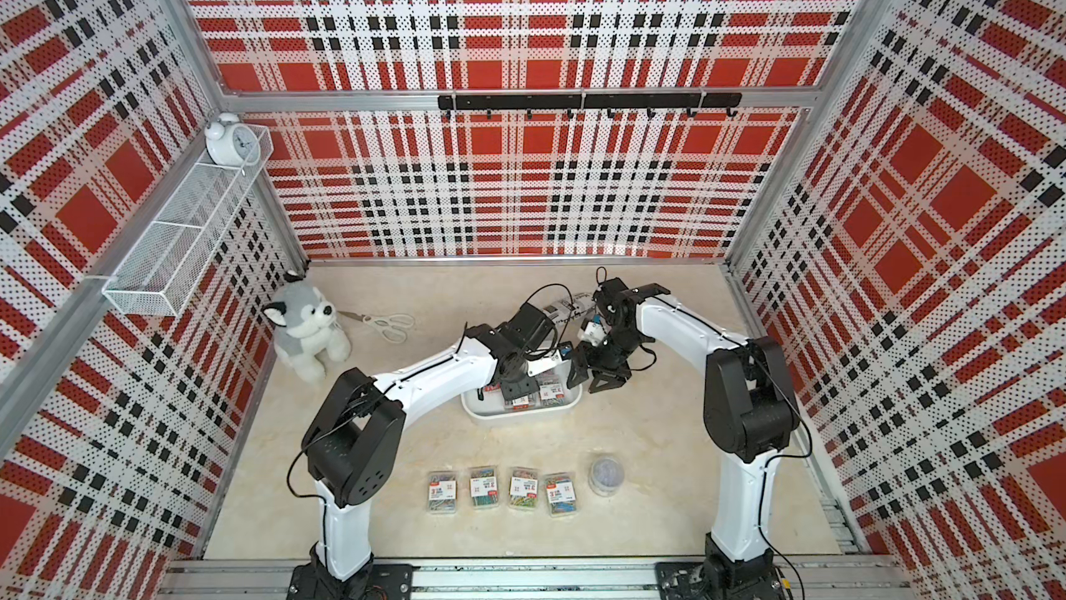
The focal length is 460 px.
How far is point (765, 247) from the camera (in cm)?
115.5
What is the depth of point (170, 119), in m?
0.797
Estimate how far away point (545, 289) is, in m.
0.764
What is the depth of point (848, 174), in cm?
87.6
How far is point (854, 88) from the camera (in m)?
0.865
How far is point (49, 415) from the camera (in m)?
0.575
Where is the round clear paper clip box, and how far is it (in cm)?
(606, 472), 84.6 cm
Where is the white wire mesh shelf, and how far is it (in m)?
(159, 273), 0.698 m
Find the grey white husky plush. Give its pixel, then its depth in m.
(310, 337), 0.936 m
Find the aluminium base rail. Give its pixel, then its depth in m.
(538, 586), 0.762 m
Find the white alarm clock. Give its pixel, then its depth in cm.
(229, 141), 81.0 cm
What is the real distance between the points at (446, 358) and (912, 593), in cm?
86.1
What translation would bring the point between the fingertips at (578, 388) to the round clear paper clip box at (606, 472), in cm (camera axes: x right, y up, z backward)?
3.7, -14.0, 8.6
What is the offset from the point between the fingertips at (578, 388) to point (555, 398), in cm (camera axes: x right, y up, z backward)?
-4.7, -2.4, -1.4
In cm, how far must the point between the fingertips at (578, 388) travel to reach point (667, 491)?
25.0
